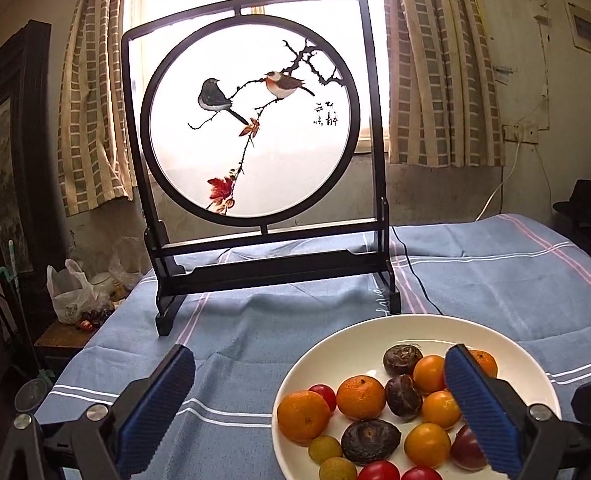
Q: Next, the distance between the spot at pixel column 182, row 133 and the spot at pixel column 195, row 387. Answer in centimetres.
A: 31.5 cm
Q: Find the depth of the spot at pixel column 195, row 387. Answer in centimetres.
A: 28.7 cm
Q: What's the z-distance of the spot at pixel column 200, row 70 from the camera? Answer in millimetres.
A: 350 mm
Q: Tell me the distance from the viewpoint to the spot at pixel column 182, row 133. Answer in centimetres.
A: 37.7 cm
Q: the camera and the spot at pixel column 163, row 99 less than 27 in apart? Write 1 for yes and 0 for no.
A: 1
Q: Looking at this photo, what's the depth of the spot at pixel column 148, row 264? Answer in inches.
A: 46.8 in
